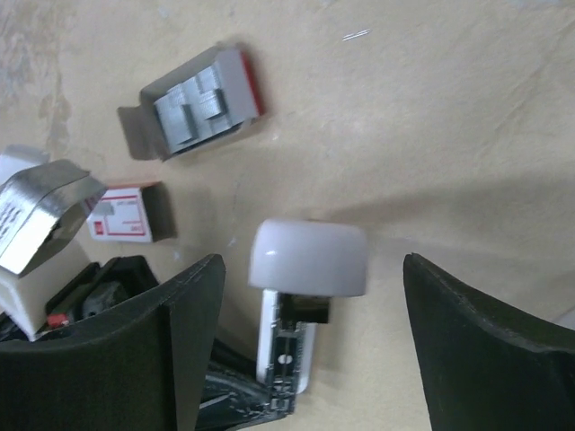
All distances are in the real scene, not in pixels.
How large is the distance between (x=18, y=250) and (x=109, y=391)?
0.12 metres

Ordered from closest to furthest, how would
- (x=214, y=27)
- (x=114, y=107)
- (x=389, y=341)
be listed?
(x=389, y=341) < (x=214, y=27) < (x=114, y=107)

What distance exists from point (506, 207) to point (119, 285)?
0.18 metres

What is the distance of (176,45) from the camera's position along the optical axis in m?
0.23

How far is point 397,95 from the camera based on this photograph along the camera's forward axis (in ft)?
0.55

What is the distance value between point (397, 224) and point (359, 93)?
0.204 feet

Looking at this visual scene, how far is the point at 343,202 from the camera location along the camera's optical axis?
19.2 centimetres

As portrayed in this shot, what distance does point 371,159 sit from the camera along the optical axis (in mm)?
180

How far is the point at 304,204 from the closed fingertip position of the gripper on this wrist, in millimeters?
61

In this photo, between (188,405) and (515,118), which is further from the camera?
(515,118)

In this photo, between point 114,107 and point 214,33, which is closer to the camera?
point 214,33

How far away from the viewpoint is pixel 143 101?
9.47 inches

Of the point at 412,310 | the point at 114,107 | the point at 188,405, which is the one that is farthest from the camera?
the point at 114,107

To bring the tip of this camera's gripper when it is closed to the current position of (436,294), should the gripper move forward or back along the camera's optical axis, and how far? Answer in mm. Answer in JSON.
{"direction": "back", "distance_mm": 43}

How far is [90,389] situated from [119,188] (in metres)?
0.23

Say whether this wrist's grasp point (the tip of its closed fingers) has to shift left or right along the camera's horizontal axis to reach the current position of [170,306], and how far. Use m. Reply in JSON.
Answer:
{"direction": "left", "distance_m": 0.038}

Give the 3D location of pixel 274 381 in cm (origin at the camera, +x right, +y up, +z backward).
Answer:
(-0.7, -8.9, -21.0)

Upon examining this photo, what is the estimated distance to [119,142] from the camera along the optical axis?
28.0cm

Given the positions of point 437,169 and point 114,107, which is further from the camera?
point 114,107

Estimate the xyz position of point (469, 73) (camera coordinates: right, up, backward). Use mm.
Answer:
(72, 56, -149)

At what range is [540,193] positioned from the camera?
0.14 m

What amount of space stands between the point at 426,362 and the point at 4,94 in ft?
1.32

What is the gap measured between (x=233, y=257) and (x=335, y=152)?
0.317 feet

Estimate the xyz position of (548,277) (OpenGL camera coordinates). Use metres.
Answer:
(0.104, -0.025, -0.147)

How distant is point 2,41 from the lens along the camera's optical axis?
1.110 feet

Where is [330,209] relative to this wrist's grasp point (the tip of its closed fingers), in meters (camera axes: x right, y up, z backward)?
(0.012, 0.021, -0.048)

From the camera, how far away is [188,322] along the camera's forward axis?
0.11 m
